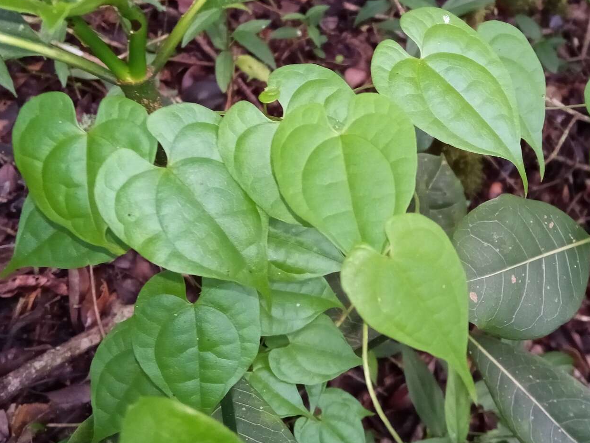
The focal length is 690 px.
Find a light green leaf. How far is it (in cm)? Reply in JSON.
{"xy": [412, 289], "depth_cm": 29.3}
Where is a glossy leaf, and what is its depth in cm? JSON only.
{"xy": [184, 205], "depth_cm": 34.3}
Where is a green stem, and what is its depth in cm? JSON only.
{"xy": [101, 49], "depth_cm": 36.8}
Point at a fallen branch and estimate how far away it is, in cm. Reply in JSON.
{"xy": [47, 363], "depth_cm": 59.1}
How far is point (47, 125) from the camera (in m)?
0.354
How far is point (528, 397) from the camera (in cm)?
53.0
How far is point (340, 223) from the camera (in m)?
0.316
